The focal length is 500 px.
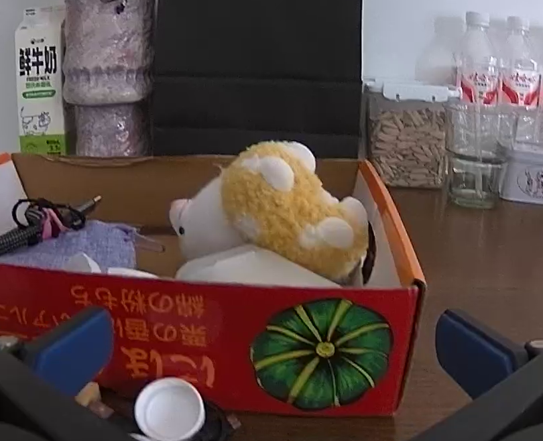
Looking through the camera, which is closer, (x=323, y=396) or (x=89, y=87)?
(x=323, y=396)

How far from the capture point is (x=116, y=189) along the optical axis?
0.43 meters

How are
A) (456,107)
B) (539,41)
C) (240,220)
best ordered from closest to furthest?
(240,220)
(456,107)
(539,41)

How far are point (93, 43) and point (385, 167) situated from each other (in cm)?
39.7

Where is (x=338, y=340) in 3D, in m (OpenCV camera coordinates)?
(0.028, 0.050, 0.201)

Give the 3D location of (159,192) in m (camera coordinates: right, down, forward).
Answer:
(-0.097, -0.024, 0.426)

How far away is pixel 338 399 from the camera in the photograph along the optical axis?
21.4 centimetres

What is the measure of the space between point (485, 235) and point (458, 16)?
0.34 m

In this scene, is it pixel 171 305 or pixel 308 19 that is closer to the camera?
pixel 171 305

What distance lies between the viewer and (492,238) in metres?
0.44

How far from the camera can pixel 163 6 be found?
1.850 ft

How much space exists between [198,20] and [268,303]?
1.537 feet

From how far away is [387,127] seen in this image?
572mm

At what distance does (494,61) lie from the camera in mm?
589

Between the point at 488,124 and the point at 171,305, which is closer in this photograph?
the point at 171,305

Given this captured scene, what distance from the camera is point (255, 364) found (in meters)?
0.21

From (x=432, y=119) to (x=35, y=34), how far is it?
543 millimetres

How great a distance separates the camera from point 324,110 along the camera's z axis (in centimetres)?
57.0

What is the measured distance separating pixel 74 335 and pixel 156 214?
33.3cm

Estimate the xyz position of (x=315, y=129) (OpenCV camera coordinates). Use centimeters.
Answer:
(5.2, -10.7, 58.0)

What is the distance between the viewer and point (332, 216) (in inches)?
11.89

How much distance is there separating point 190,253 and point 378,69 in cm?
43.6

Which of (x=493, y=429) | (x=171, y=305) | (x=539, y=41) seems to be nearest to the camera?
(x=493, y=429)
